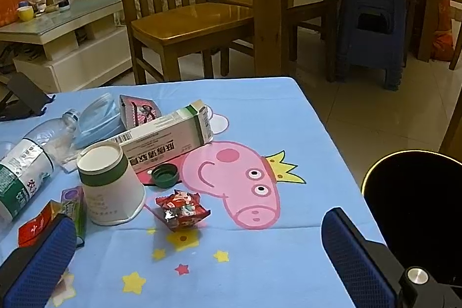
The real-world width of the red candy wrapper is close to 0.044m.
The estimated depth of the upside-down paper cup from the camera is 0.293m.
Of the long carton and the blue cartoon cloth, the shallower in depth is the blue cartoon cloth.
Of the empty plastic bottle and the blue face mask, the one sitting further away is the blue face mask.
When the green cap and the red candy wrapper are compared by distance to the camera, the closer is the red candy wrapper.
